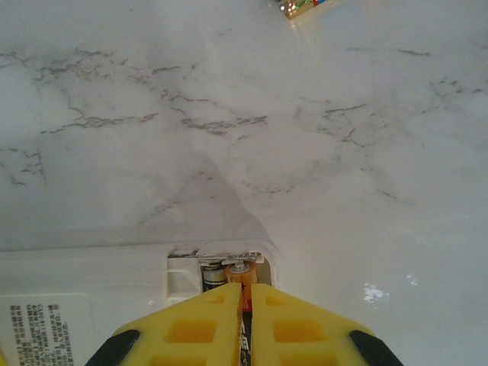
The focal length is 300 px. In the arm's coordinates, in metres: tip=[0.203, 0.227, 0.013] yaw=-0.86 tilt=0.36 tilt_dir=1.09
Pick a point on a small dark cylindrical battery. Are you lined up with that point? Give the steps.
Small dark cylindrical battery: at (242, 271)
Where the gripper would land: (249, 289)
Offset right in the image: about -0.002 m
Offset up in the image: about 0.007 m
Image right, in the arm's axes = (cos(yaw), sin(yaw)) = (cos(-0.86), sin(-0.86)) = (0.652, -0.758)
Image up, in the arm's axes = (-sin(yaw), cos(yaw)) = (0.758, 0.652)
Move = offset right * image right + offset up * image up = -0.002 * (0.652, -0.758) + 0.007 * (0.758, 0.652) = (0.004, 0.006) m
Target = tip + move = (0.203, 0.227) + (0.004, 0.006) = (0.207, 0.233) m
Distance to move = sqrt(0.004^2 + 0.006^2) = 0.007 m
Lined up (within 0.02 m)? 0.007 < 0.02, so yes
